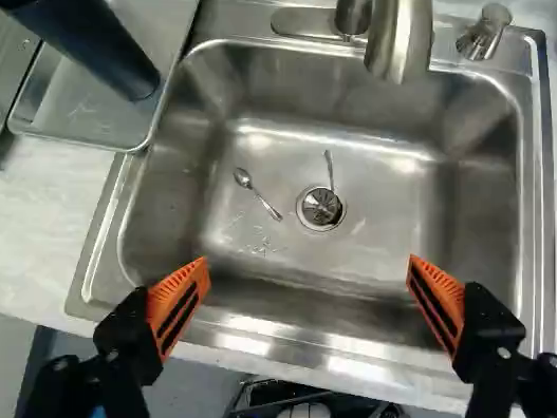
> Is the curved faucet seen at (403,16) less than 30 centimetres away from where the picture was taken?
yes
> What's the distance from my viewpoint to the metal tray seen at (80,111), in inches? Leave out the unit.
16.7
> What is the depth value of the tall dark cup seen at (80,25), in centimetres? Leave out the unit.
28.7
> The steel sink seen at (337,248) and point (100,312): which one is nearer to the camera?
point (100,312)
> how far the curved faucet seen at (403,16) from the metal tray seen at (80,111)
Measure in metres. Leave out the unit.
0.473
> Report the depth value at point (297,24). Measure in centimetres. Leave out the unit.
39.8
